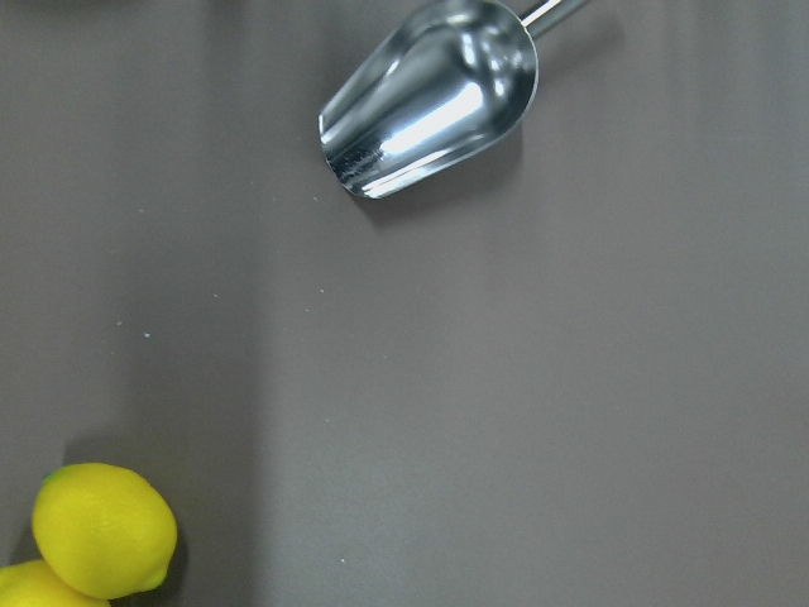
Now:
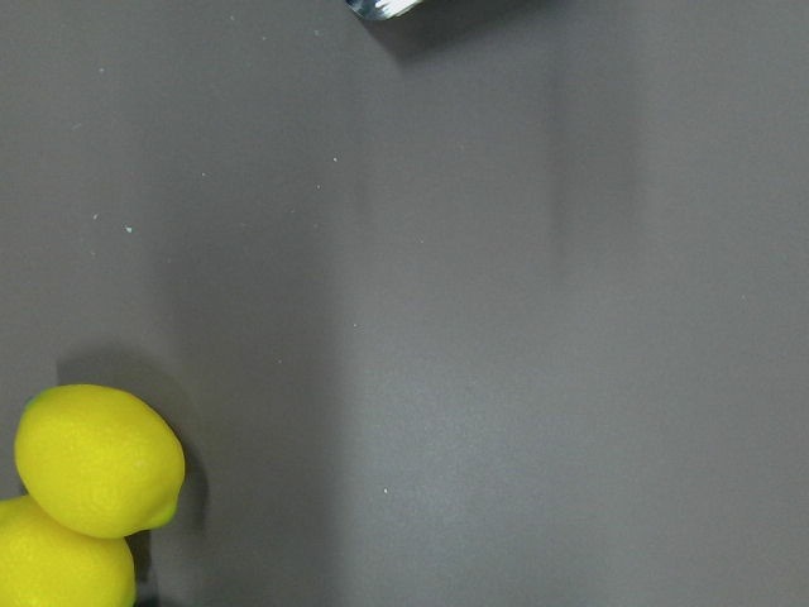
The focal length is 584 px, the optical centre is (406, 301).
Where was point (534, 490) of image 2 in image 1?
[462, 559]
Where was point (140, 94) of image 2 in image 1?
[171, 230]
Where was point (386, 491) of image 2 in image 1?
[343, 561]
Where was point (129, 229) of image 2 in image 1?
[147, 335]
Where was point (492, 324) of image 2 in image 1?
[435, 423]
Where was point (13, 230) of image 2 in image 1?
[42, 329]
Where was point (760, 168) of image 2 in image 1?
[624, 319]
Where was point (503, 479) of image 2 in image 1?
[439, 551]
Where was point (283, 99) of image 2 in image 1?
[286, 243]
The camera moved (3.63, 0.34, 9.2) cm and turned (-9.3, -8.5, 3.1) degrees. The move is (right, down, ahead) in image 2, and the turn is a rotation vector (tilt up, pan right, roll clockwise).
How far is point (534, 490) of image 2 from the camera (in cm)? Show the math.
In image 1: (462, 559)
Lens distortion: small
Corrected for the turn = (462, 559) rotated by (9.3, 8.5, -3.1) degrees = (557, 452)
Parallax in y = 452 − 490 = -38 px
Pixels from centre = 452 − 301 = 151 px
Depth = (focal length × move down − pixels from centre × move ahead) / parallax = (584 × 0.34 − 151 × 9.2) / (-38) = (198.56 − 1389.2) / (-38) = -1190.64 / (-38) = 31.3 cm
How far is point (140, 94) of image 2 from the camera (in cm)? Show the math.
In image 1: (171, 230)
Lens distortion: small
Corrected for the turn = (171, 230) rotated by (9.3, 8.5, -3.1) degrees = (255, 147)
Parallax in x = 255 − 140 = 115 px
Pixels from centre = 255 − 406 = -151 px
Depth = (focal length × move right − pixels from centre × move ahead) / parallax = (584 × 3.63 − (-151) × 9.2) / 115 = (2119.92 − (-1389.2)) / 115 = 3509.12 / 115 = 30.5 cm
